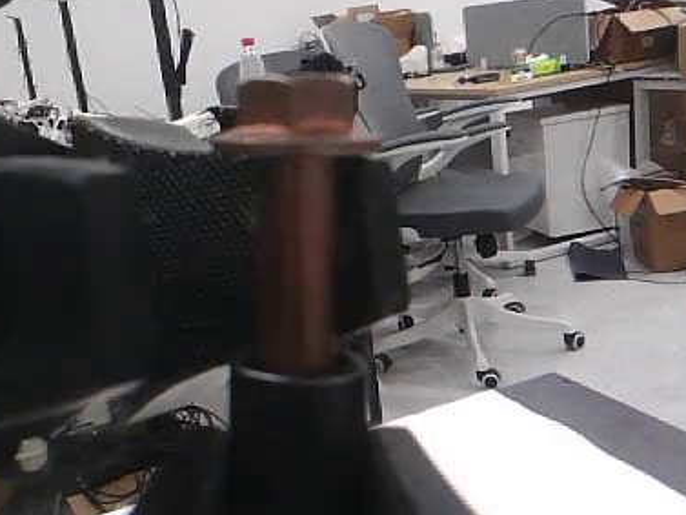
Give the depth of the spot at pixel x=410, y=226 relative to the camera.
252.9 centimeters
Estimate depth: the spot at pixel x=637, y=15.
349.3 centimeters
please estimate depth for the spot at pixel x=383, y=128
248.0 centimeters
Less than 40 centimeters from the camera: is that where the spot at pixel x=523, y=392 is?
no
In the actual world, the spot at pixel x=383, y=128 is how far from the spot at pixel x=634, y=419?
179.7 centimeters
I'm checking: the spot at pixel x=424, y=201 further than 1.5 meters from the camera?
yes
